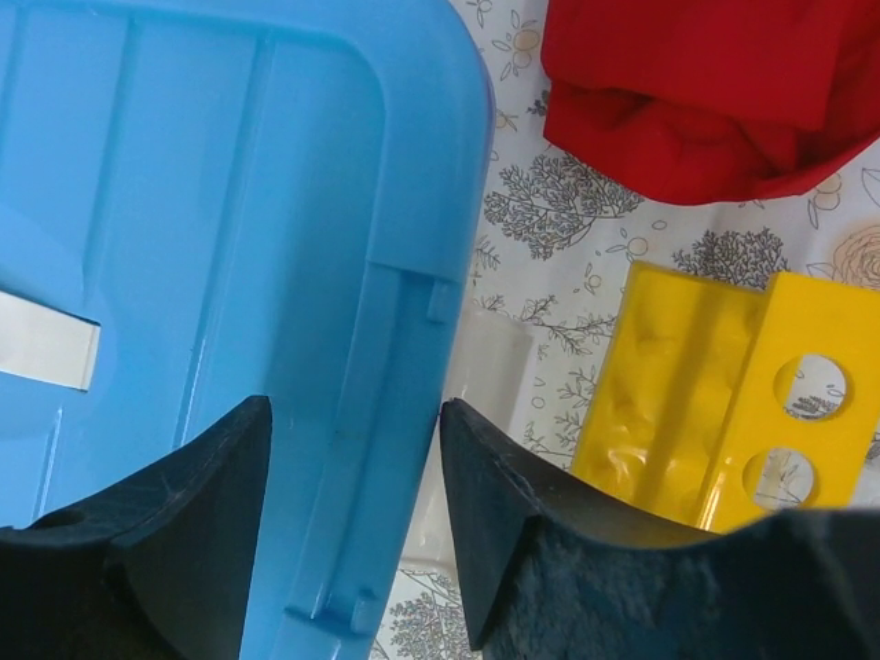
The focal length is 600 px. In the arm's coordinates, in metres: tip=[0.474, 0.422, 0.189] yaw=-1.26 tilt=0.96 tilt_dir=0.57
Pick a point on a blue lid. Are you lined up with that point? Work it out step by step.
Blue lid: pixel (187, 168)
Where the gripper would land, going straight down: (354, 409)
Gap right in the image ~ -0.044 m
Gap up in the image ~ 0.065 m
Image right, in the arm's axes = (cos(yaw), sin(yaw)) = (cos(-1.26), sin(-1.26)) = (0.306, -0.952)
Image up, in the arm's axes = (-sin(yaw), cos(yaw)) = (0.952, 0.306)
Move = gap right * image right + gap up * image up = -0.044 * (0.306, -0.952) + 0.065 * (0.952, 0.306) = (0.048, 0.062) m
Goal = tip + move = (0.474, 0.422) + (0.048, 0.062) = (0.522, 0.484) m
Length of the move = sqrt(0.048**2 + 0.062**2) = 0.078 m
Lined up (within 0.02 m)? 0.078 >= 0.02, so no
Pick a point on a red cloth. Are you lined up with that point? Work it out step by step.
Red cloth: pixel (722, 96)
Where the gripper would land, going straight down: (354, 409)
Gap right in the image ~ 0.111 m
Gap up in the image ~ 0.118 m
Image right, in the arm's axes = (cos(yaw), sin(yaw)) = (cos(-1.26), sin(-1.26)) = (0.306, -0.952)
Image up, in the arm's axes = (-sin(yaw), cos(yaw)) = (0.952, 0.306)
Move = gap right * image right + gap up * image up = 0.111 * (0.306, -0.952) + 0.118 * (0.952, 0.306) = (0.146, -0.070) m
Goal = tip + move = (0.474, 0.422) + (0.146, -0.070) = (0.620, 0.352) m
Length of the move = sqrt(0.146**2 + (-0.070)**2) = 0.162 m
Lined up (within 0.02 m)? 0.162 >= 0.02, so no
